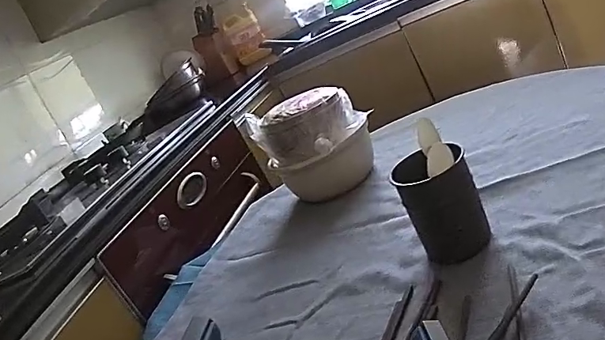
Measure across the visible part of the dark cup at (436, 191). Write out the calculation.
Actual size ≈ 12.2 cm
Edges: (422, 152), (462, 261)
Apparent size = √((462 - 422)² + (261 - 152)²) = 116 px
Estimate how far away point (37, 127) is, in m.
1.289
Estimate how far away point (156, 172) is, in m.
0.868
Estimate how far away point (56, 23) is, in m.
1.336
